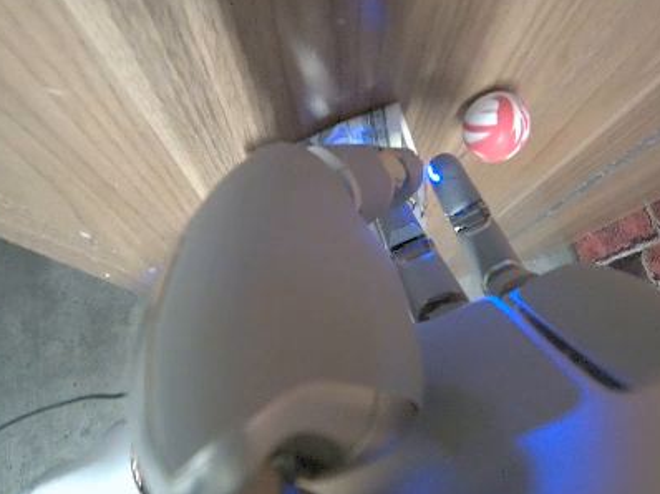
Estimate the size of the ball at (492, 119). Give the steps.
True size ≈ 3.3 cm
Edge pixels: (480, 95), (511, 157)
Size in the image = √((511 − 480)² + (157 − 95)²) = 69 px
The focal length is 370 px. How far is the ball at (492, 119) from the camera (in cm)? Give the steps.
Depth = focal length × true size ÷ size in the image = 370 × 3.3 ÷ 69 = 17.7 cm
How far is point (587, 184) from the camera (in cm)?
40.6
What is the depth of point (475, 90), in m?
0.19
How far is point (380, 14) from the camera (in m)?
0.13
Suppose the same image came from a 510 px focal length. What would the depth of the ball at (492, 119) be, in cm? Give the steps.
Depth = focal length × true size ÷ size in the image = 510 × 3.3 ÷ 69 = 24.4 cm
